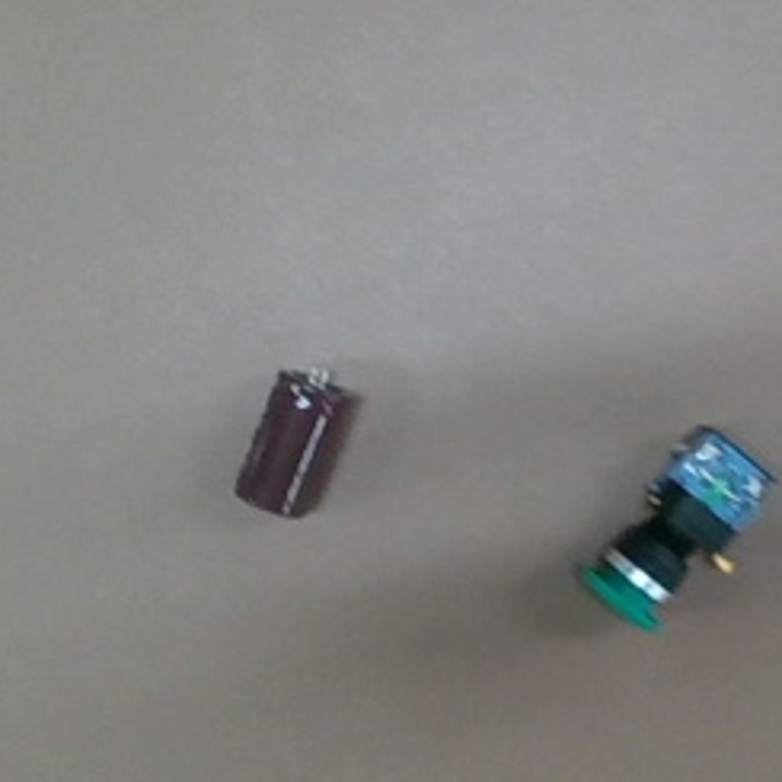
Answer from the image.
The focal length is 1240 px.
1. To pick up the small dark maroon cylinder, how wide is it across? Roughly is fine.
32 millimetres
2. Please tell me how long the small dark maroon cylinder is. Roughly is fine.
58 millimetres
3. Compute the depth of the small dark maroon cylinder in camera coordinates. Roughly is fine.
467 millimetres
